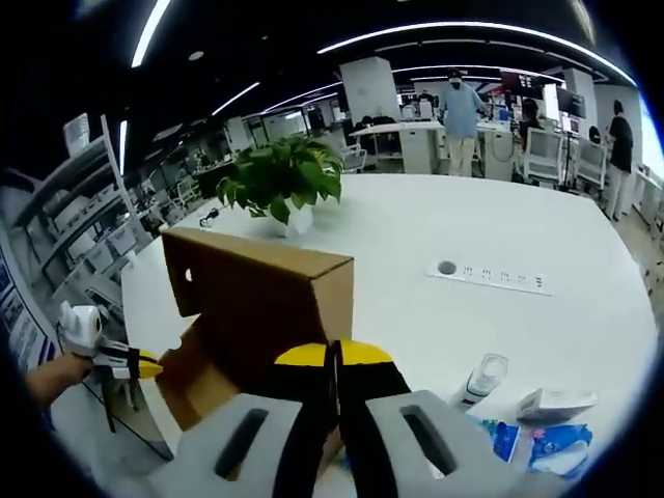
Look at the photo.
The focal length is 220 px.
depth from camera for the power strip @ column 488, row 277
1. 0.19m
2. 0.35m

2

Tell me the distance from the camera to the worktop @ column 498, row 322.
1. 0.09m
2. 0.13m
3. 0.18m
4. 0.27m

4

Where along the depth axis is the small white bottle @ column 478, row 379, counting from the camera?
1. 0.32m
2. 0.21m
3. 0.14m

3

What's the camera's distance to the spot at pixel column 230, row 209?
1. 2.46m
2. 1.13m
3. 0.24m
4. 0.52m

2

